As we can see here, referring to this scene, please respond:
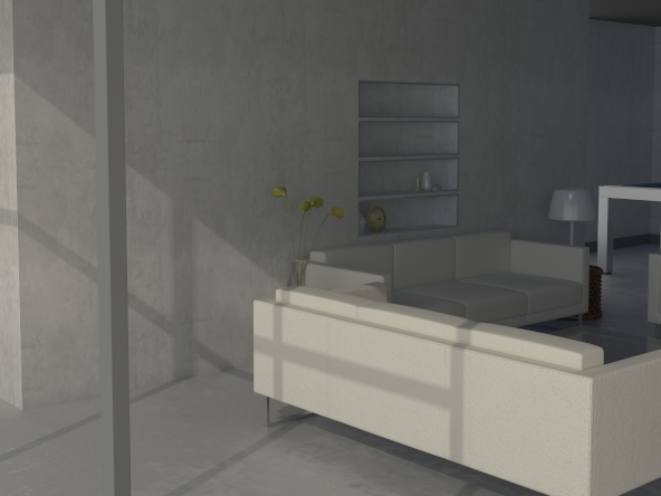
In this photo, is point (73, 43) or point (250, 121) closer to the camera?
point (73, 43)

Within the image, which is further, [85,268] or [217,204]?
[217,204]

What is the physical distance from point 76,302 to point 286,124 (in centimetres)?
162

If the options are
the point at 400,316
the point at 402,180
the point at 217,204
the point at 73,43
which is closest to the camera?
the point at 400,316

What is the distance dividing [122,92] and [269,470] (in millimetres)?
2524

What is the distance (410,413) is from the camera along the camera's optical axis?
12.7ft

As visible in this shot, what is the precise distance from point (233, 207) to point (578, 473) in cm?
291

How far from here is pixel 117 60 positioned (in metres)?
1.87

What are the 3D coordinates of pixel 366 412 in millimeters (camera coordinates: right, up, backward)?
(150, -672, -4083)

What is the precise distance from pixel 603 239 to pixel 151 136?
523 cm

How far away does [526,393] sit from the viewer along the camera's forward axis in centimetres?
343

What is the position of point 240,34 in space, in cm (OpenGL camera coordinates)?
(-51, 121, -557)

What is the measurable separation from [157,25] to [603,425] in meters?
3.20

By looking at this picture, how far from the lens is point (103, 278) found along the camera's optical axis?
1.92 metres

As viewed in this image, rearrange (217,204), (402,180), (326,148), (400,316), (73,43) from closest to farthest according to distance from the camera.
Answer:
(400,316) < (73,43) < (217,204) < (326,148) < (402,180)

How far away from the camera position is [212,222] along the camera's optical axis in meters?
5.58

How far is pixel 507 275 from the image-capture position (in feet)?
21.9

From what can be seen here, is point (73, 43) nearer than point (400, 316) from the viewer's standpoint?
No

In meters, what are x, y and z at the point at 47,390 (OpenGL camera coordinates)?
(-1.42, -0.71, -5.05)

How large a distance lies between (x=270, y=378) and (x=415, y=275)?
1971mm

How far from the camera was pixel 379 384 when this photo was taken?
401cm

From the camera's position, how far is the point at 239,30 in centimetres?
556

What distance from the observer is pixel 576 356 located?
3.33m
